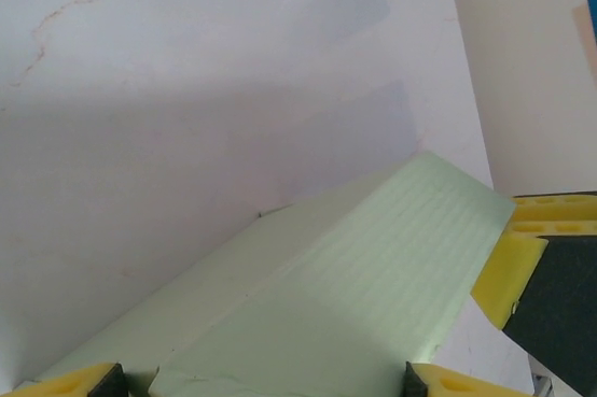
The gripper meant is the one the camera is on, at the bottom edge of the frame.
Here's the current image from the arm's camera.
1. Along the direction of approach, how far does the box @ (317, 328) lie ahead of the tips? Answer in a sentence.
The fingertips would draw even with the box @ (317, 328) after a forward move of 0.5 inches.
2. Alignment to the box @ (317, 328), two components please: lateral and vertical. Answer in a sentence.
In the plane at right angles to the fingers, the tool must move to align with the box @ (317, 328) by 0.5 inches right and 0.3 inches up.
